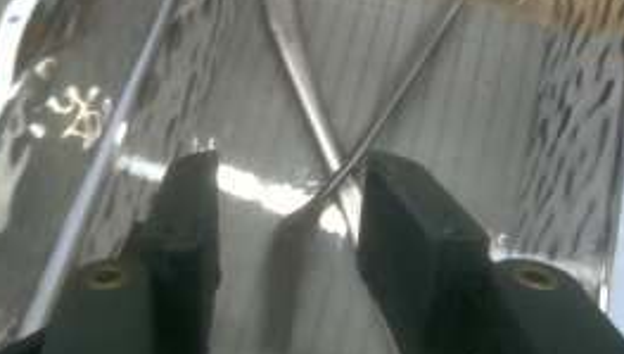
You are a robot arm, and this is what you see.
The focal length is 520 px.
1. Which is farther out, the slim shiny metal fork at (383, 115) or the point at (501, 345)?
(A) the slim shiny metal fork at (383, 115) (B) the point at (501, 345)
(A) the slim shiny metal fork at (383, 115)
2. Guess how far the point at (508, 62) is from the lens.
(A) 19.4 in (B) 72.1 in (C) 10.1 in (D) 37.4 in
(C) 10.1 in
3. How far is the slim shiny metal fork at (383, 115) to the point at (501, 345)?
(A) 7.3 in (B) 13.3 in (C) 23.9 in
(A) 7.3 in
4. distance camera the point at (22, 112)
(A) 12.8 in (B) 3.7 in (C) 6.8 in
(C) 6.8 in
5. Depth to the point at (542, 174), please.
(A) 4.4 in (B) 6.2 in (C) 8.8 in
(C) 8.8 in
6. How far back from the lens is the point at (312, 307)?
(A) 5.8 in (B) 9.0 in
(B) 9.0 in
